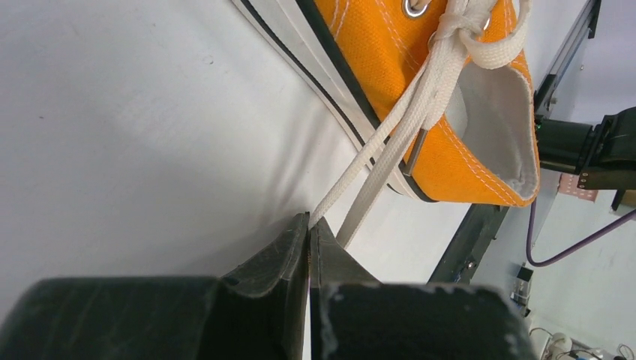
Estimate the camera's range to the surface at (586,220). approximately 225cm
Out of the surface at (211,142) and the surface at (618,337), which is closer in? the surface at (211,142)
Kindly provide the distance between the surface at (577,278) and the surface at (586,220). approximately 42cm
Measure how far the surface at (278,52) and the surface at (618,337) are from each other. approximately 270cm
Please determine how far apart the surface at (580,276) and the surface at (211,142) are. approximately 274cm
Who's farther from the camera here, the surface at (580,276) or the surface at (175,62)? the surface at (580,276)
I need to know if the surface at (278,52) is closer than 20cm to the camera. Answer yes or no. yes
So how far away from us is the surface at (577,278) in this picture? approximately 213cm
